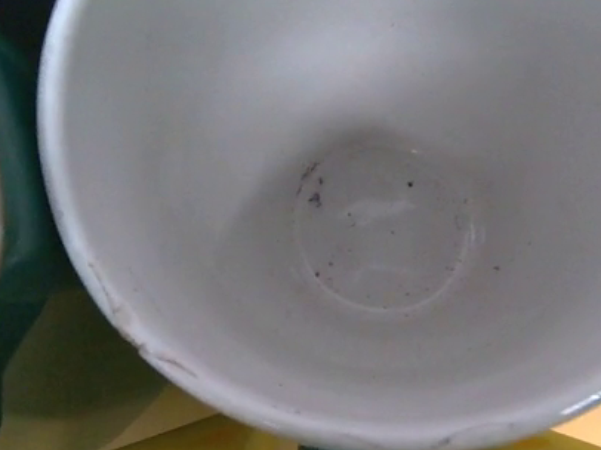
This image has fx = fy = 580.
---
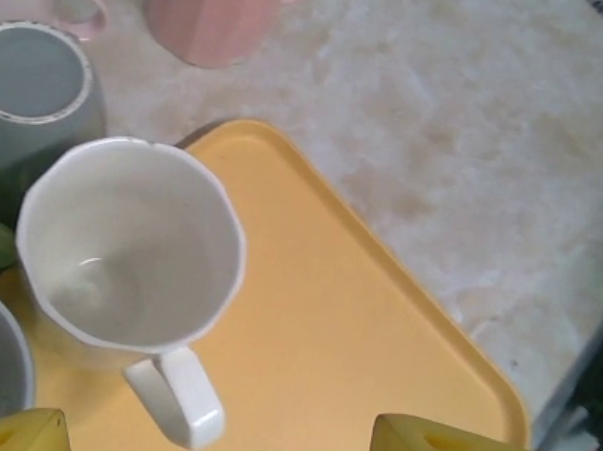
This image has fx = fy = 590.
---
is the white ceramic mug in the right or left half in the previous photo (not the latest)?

right

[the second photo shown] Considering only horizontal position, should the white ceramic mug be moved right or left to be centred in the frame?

right

